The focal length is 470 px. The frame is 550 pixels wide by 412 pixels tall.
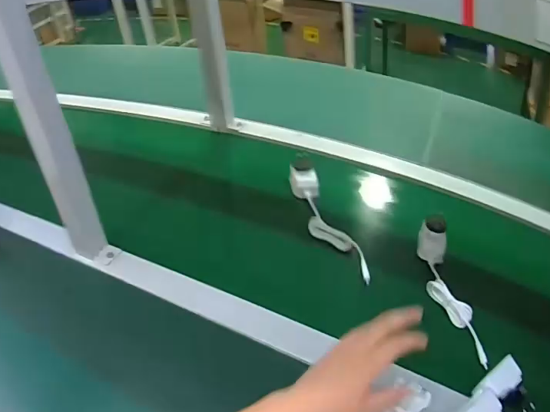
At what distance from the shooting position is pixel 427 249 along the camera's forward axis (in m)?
0.752

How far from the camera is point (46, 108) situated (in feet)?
1.795

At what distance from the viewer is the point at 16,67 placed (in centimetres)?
50.2

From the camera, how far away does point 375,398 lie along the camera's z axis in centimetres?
49.2

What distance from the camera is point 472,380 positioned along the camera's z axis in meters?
0.572

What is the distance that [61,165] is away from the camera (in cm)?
60.5

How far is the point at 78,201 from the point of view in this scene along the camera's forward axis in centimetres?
65.2
